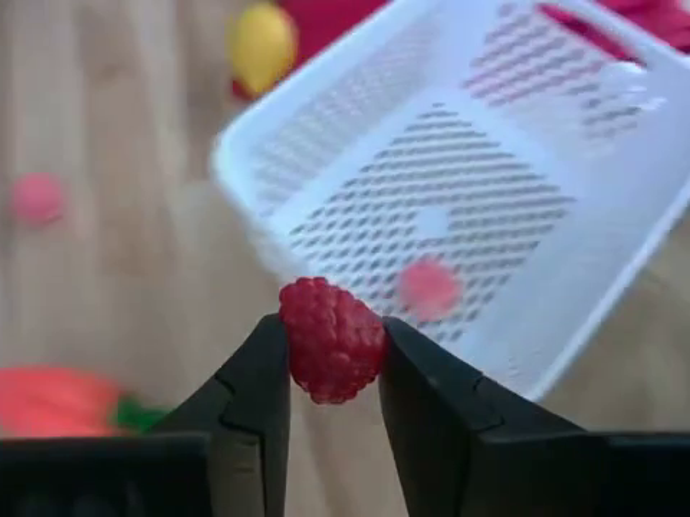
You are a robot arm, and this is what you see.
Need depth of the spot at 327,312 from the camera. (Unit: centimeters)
10.0
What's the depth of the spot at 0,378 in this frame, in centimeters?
18.7
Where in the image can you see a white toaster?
Not visible
